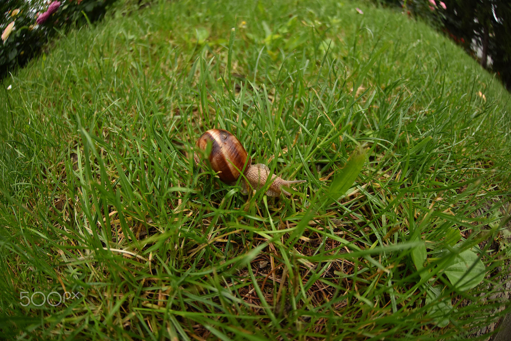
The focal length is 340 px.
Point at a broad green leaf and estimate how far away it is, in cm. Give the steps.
Pixel: (347, 175)
Edges: (331, 198), (363, 150)
Apparent size = sqrt((363 - 331)^2 + (198 - 150)^2) = 58 px
True size ≈ 3.3 cm
Distance from the camera = focal length * true size / apparent size = 340 * 3.3 / 58 = 19.3 cm
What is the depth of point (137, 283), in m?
0.20
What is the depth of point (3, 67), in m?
0.25
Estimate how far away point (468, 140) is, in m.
0.27
